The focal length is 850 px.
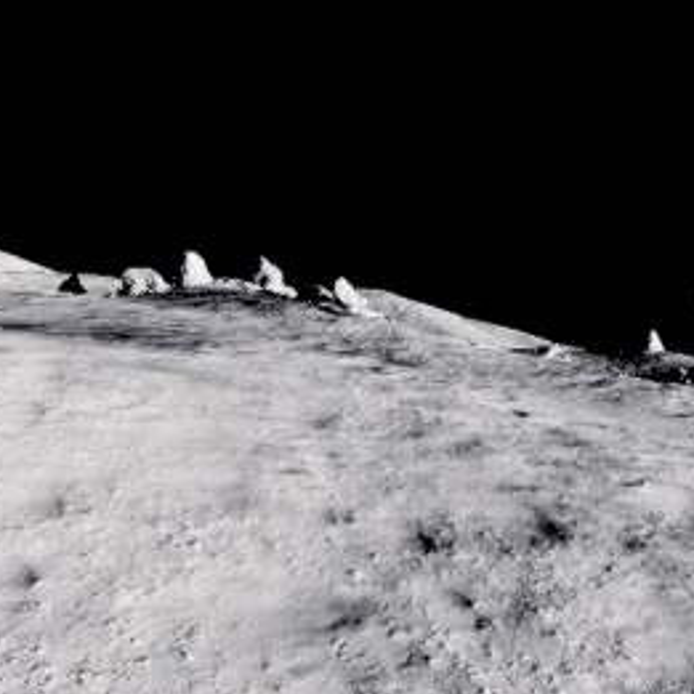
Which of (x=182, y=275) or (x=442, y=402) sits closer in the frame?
(x=442, y=402)

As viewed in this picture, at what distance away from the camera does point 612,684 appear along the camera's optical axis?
748 centimetres

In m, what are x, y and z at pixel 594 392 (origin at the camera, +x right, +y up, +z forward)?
(8.38, -1.62, 30.09)

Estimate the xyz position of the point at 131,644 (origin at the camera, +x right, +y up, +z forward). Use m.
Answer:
(-1.69, -2.33, 6.52)

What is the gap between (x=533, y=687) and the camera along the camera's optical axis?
7148mm

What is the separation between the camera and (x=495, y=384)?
28836 millimetres

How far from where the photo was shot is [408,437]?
1451 cm

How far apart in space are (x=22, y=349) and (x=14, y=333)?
1375 millimetres

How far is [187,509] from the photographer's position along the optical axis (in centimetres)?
906

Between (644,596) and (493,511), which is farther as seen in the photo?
(493,511)

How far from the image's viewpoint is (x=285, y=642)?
23.0 feet

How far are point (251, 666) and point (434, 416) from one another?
11054 millimetres

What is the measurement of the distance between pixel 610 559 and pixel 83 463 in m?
6.36

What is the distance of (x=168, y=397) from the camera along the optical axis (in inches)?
504

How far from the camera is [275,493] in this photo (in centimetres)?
1011

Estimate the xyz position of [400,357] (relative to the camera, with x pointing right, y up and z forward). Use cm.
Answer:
(186, -47, 3192)

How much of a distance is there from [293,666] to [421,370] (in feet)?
76.2

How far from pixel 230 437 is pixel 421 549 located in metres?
3.35

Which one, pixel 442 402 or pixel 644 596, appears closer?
pixel 644 596

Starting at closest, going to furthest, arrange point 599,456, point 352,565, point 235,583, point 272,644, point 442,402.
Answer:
point 272,644
point 235,583
point 352,565
point 599,456
point 442,402

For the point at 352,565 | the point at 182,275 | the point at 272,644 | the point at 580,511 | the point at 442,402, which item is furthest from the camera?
the point at 182,275

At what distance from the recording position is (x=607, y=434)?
20824mm

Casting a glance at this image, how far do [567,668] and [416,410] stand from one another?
993cm
